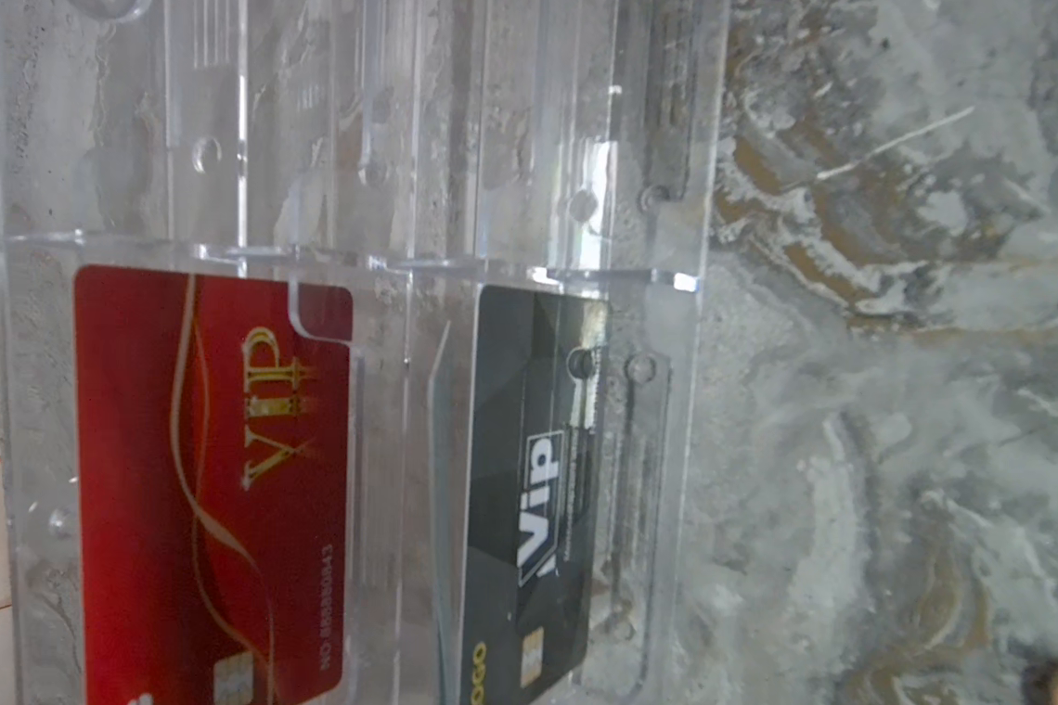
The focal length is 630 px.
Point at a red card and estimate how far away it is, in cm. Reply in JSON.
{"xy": [212, 397], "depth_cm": 10.9}
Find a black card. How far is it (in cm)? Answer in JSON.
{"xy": [541, 335], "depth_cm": 12.4}
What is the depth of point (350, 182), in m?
0.187
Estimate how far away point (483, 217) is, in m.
0.167
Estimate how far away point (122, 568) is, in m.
0.100
